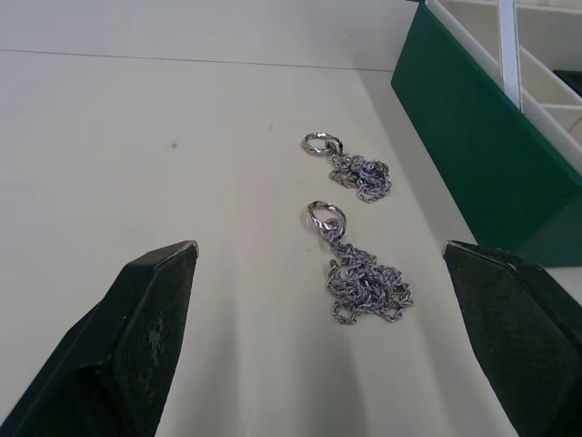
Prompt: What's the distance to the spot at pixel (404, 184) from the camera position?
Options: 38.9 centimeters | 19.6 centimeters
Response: 19.6 centimeters

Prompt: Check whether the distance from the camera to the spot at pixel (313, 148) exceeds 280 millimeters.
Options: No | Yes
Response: No

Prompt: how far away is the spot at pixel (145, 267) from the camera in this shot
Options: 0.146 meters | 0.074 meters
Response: 0.074 meters

